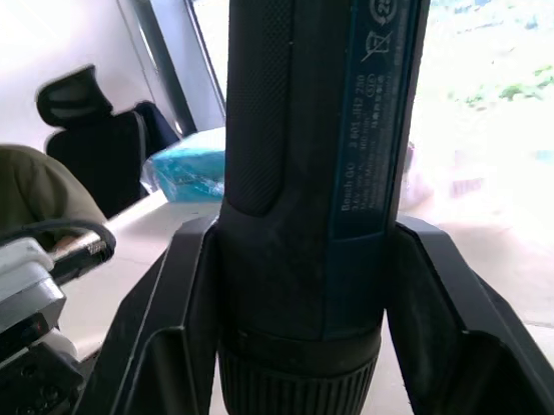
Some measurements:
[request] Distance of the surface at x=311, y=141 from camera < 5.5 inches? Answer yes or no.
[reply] Yes
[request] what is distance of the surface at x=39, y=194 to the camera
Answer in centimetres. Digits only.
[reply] 87.0
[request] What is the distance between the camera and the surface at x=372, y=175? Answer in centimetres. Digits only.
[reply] 7.0
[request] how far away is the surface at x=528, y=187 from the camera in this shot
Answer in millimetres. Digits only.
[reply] 393
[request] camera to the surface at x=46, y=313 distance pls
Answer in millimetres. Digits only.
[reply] 151
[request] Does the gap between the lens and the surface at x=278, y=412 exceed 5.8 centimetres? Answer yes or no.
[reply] Yes
